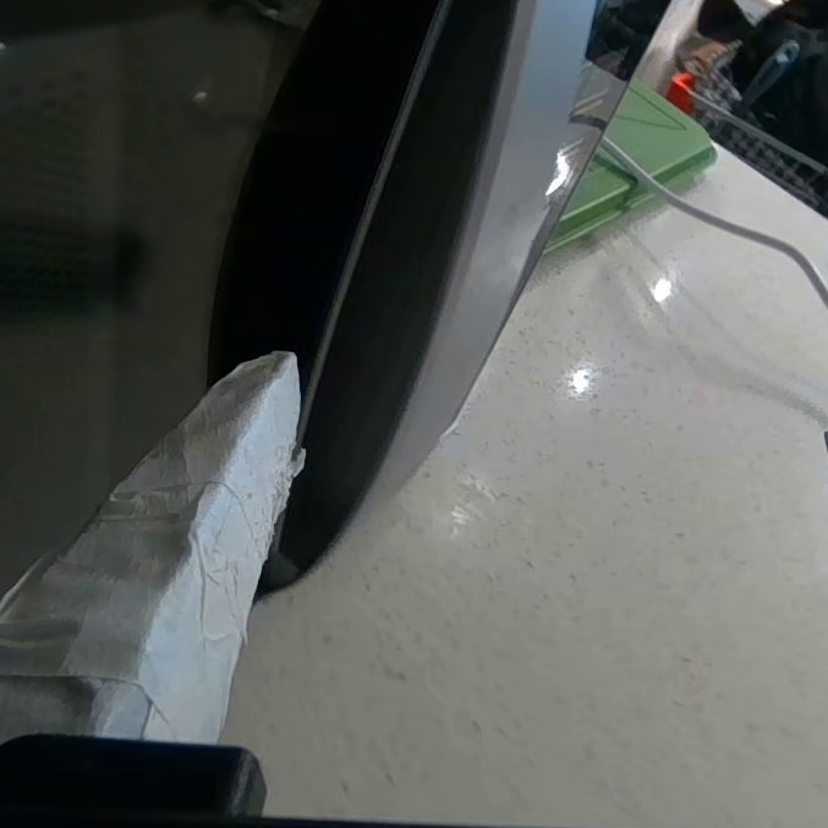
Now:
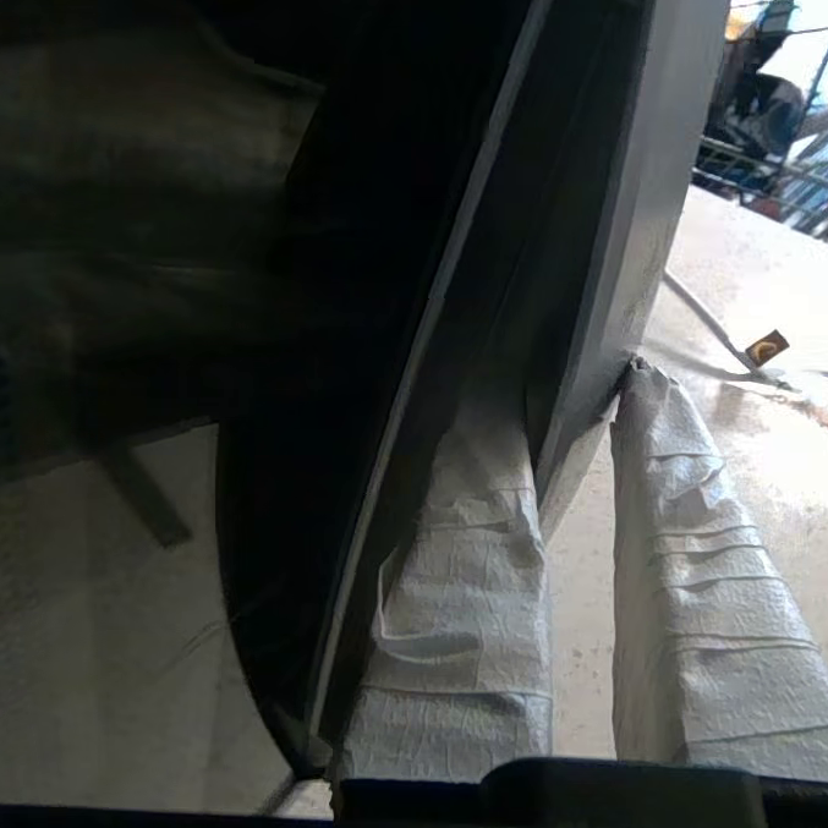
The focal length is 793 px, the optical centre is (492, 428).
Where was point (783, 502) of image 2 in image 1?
out of view
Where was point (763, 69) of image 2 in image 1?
out of view
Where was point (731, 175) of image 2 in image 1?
out of view
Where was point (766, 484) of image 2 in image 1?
out of view
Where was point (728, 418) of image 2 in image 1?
out of view
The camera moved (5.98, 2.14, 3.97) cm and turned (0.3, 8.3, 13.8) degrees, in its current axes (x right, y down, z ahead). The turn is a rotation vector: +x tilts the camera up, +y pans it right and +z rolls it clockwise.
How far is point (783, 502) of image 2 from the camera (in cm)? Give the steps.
In image 1: out of view, so can't triangulate
Estimated depth ≈ 42.3 cm
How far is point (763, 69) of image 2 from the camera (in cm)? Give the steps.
In image 1: out of view, so can't triangulate
Estimated depth ≈ 110.7 cm
